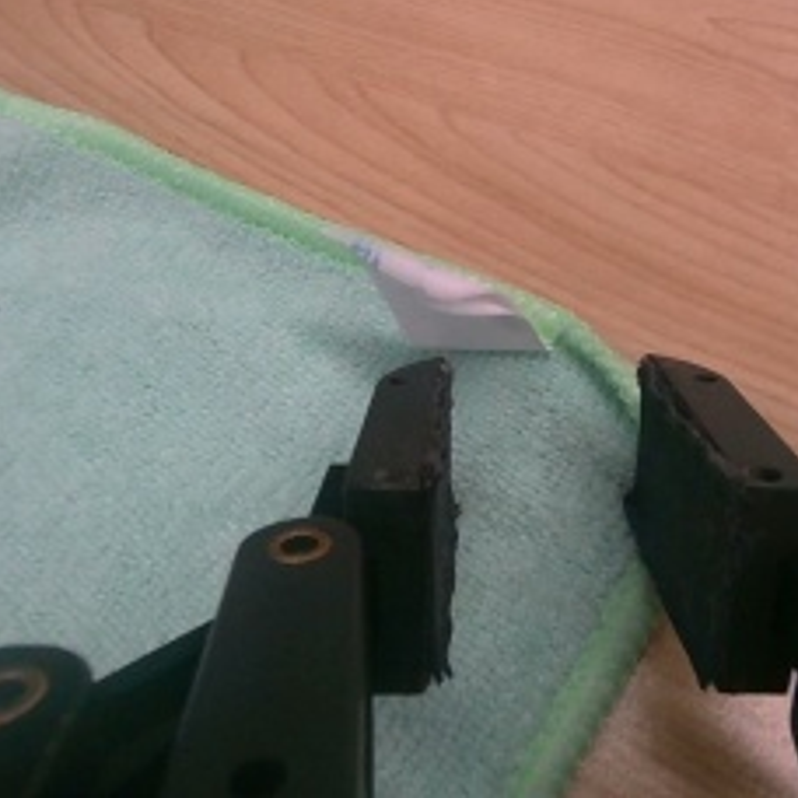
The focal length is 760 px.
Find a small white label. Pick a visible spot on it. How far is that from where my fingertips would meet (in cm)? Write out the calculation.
Where the fingertips would meet: pixel (541, 435), depth ≈ 11.2 cm
Small white label: pixel (449, 306), depth ≈ 10.7 cm
Ahead = object depth − fingertip depth = 10.7 − 11.2 = -0.5 cm
Right of the fingertips ≈ -1.3 cm
Down from the fingertips ≈ -1.9 cm
Total distance = √(ahead² + right² + down²) = √((-0.5)² + (-1.3)² + (-1.9)²) = 2.4 cm
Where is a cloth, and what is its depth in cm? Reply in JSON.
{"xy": [1, 414], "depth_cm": 12.8}
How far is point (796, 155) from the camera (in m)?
0.142
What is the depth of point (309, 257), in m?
0.139
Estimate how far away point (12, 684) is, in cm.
5.7
